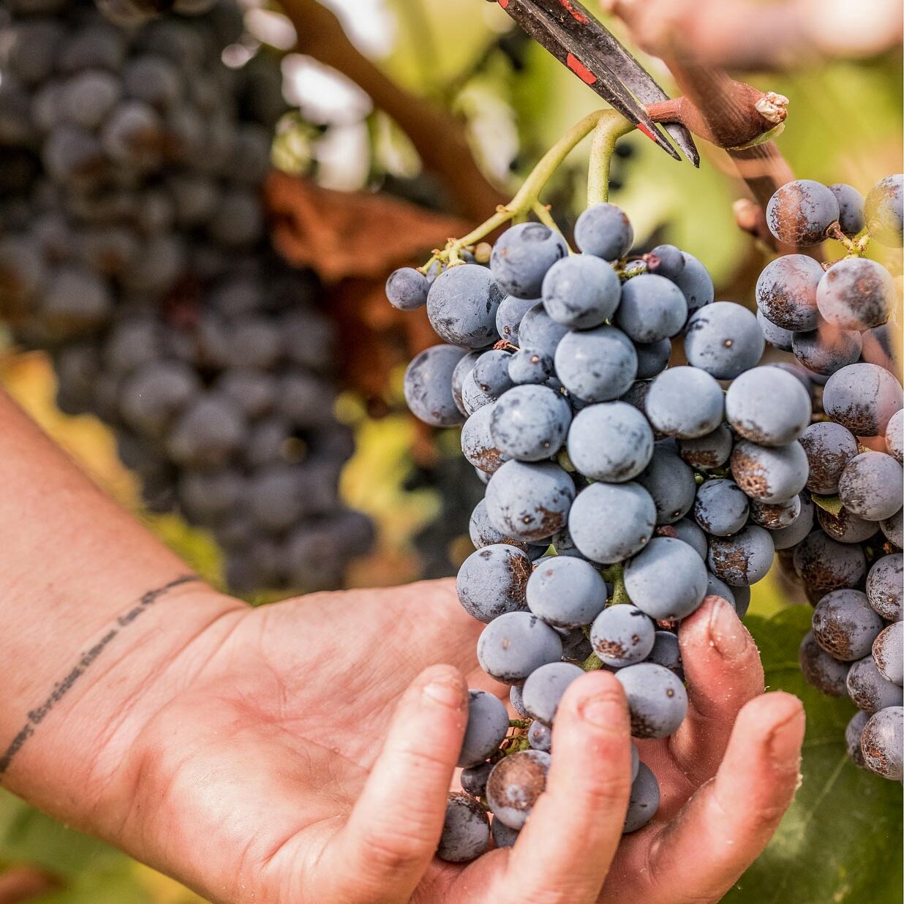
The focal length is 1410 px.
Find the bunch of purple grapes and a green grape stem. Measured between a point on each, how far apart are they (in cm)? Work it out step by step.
Bunch of purple grapes: pixel (600, 483), depth ≈ 27.5 cm
Green grape stem: pixel (541, 176), depth ≈ 28.6 cm
Offset in the image plane ≈ 6.3 cm
Depth offset = 28.6 − 27.5 = 1.1 cm
Straight-line distance = √(offset in the image plane² + depth offset²) = √(6.3² + 1.1²) = 6.4 cm
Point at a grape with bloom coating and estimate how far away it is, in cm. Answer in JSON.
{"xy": [666, 578], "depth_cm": 27.2}
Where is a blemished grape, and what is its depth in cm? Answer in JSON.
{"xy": [765, 408], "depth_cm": 26.3}
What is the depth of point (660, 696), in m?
0.271
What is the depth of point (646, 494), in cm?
27.4
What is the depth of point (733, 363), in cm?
27.3
